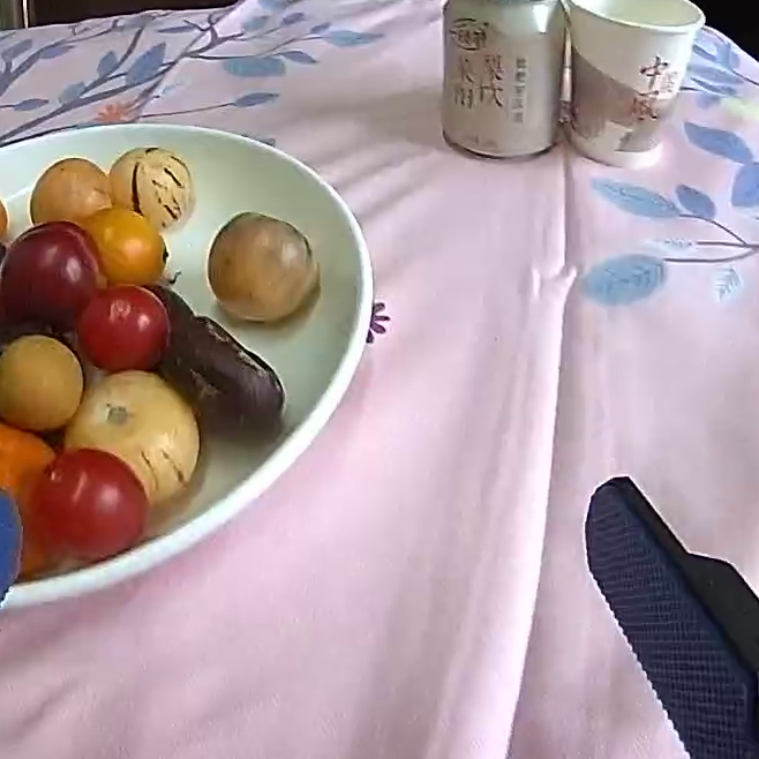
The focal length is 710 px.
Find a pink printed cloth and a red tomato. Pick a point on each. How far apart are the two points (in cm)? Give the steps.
Pink printed cloth: pixel (361, 749), depth ≈ 15.4 cm
Red tomato: pixel (125, 321), depth ≈ 21.0 cm
Difference in the image plane ≈ 12.8 cm
Depth difference = 21.0 - 15.4 = 5.6 cm
Straight-line distance = sqrt(difference in the image plane^2 + depth difference^2) = sqrt(12.8^2 + 5.6^2) = 14.0 cm
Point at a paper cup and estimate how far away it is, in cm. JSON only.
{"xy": [631, 35], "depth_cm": 28.9}
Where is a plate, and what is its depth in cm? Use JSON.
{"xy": [240, 175], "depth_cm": 32.1}
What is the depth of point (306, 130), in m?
0.393
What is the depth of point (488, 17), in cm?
31.4
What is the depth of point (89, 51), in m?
0.509
